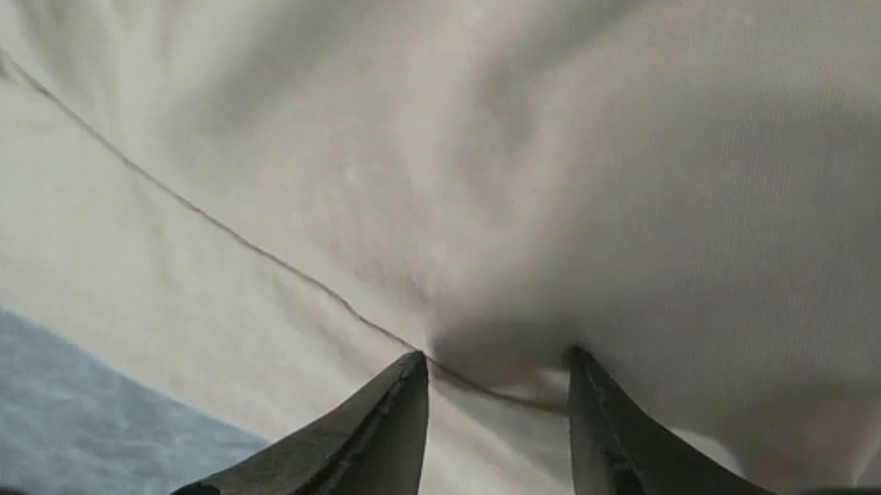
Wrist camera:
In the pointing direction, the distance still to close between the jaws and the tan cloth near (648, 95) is 1.6 cm.
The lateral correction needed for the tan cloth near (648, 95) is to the right.
